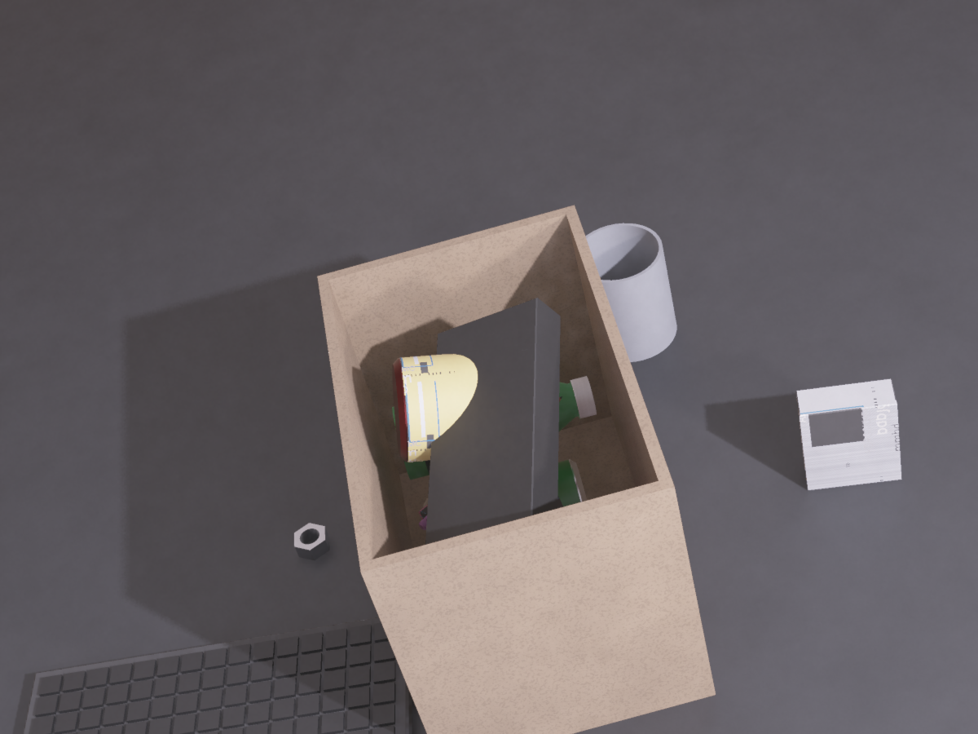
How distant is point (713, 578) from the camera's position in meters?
1.234

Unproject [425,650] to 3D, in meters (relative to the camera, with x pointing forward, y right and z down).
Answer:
(1.075, -0.041, 0.185)

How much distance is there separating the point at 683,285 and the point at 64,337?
0.606 meters

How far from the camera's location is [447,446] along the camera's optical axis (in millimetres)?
1130

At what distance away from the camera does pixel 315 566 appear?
1327 millimetres

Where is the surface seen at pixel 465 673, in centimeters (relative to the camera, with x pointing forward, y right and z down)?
(109.7, -1.5, 20.4)

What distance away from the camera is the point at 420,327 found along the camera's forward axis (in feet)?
4.190

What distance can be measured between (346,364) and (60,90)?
93.1 centimetres

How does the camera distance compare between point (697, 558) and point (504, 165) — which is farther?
point (504, 165)

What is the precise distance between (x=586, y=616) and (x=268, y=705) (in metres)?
0.276

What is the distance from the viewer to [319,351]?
1518mm

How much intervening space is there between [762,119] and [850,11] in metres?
0.199

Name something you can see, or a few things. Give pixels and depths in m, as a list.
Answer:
- mug (639, 293): 1.370 m
- box (500, 425): 1.109 m

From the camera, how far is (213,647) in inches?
49.95

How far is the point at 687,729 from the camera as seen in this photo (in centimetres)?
114.4

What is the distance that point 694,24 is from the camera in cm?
178.0

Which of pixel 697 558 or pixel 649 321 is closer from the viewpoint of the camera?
pixel 697 558

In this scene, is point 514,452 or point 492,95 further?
point 492,95
